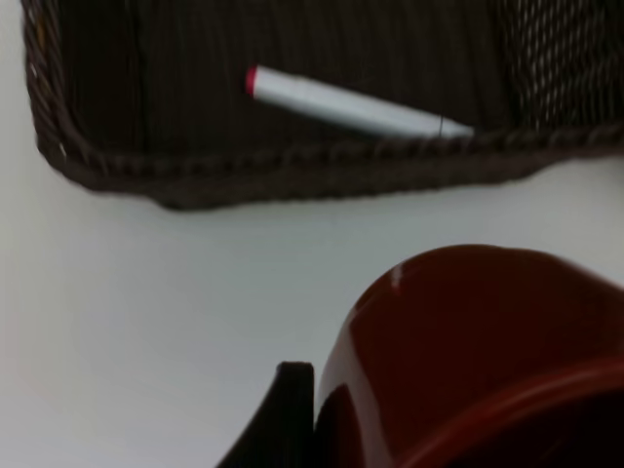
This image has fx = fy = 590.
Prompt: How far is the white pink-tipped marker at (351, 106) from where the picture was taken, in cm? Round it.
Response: ~34 centimeters

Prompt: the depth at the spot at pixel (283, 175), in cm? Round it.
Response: ~24 centimeters

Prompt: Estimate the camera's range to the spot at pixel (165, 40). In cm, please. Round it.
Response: ~36 centimeters

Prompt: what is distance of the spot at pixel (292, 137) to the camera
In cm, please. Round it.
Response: ~35 centimeters

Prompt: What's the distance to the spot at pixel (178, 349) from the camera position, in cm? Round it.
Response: ~32 centimeters

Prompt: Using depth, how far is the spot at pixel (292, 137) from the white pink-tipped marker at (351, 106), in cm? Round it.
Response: ~4 centimeters

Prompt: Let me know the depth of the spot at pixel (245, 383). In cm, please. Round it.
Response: ~32 centimeters

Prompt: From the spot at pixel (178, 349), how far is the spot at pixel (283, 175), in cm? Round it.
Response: ~13 centimeters

